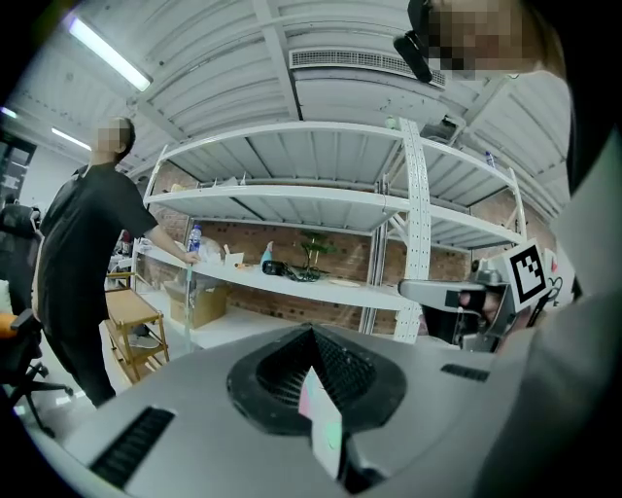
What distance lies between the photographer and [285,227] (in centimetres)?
130.8

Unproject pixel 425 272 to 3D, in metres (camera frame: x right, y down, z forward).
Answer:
(0.486, 0.094, 0.519)

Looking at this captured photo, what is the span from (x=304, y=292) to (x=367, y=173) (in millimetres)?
1013

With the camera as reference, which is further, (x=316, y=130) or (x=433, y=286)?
(x=316, y=130)

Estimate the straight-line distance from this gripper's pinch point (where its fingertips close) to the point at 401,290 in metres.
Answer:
0.13

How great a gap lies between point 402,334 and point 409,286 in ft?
1.73

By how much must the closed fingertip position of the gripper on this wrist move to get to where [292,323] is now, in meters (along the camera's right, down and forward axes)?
(-0.147, 0.549, 1.026)

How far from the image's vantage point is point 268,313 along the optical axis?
1.26 metres

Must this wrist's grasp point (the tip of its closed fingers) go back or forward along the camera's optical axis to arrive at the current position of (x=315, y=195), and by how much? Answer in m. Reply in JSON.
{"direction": "forward", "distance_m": 0.498}

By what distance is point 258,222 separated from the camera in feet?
4.15

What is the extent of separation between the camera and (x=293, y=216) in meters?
1.09

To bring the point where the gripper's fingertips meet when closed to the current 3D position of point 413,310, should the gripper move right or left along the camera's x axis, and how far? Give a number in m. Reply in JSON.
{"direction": "right", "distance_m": 0.424}

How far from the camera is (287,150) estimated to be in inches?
35.49

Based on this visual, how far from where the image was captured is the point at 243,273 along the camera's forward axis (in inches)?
24.91

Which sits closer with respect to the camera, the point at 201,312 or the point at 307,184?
the point at 201,312

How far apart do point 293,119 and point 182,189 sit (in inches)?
53.15

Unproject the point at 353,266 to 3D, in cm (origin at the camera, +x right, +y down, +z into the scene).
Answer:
(37.0, 13.1, 119.6)

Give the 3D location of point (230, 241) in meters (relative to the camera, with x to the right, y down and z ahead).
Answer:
(-0.786, -0.088, 1.380)

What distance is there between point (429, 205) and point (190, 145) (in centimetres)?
158.5

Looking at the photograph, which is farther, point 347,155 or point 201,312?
point 347,155

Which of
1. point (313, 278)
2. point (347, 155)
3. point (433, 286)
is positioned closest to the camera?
point (433, 286)

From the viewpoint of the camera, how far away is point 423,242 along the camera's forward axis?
0.53 m

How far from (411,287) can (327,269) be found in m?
1.07

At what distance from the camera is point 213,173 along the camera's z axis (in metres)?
1.26

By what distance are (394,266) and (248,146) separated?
4.790 feet

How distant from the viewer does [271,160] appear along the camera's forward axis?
1.04 metres

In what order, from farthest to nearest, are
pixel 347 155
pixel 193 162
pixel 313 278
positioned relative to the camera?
pixel 193 162 > pixel 347 155 > pixel 313 278
